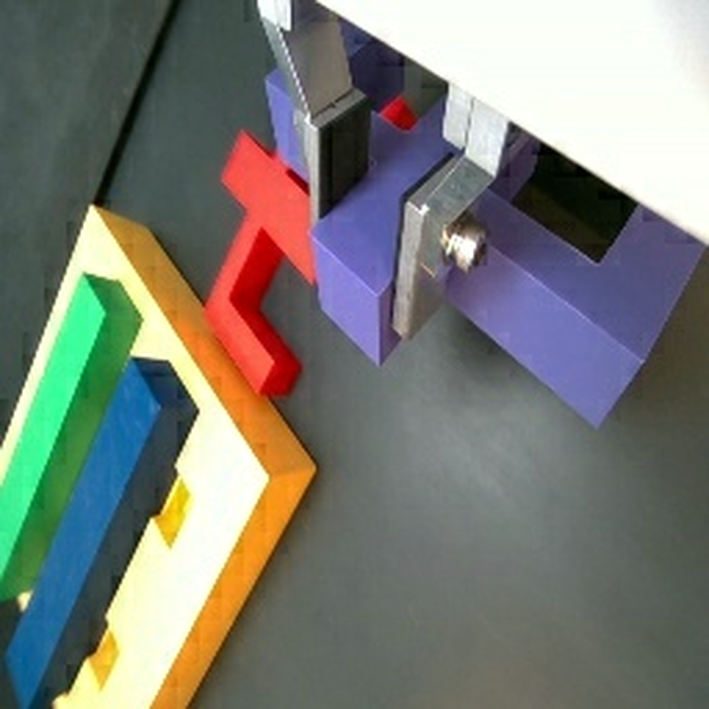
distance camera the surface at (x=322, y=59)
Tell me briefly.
It's about 135 mm away.
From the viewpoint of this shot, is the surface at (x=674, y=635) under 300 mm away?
Yes.
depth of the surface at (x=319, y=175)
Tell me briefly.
Approximately 146 mm.
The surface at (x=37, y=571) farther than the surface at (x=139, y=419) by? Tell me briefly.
It's 86 mm deeper.
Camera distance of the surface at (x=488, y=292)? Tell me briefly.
The depth is 154 mm.
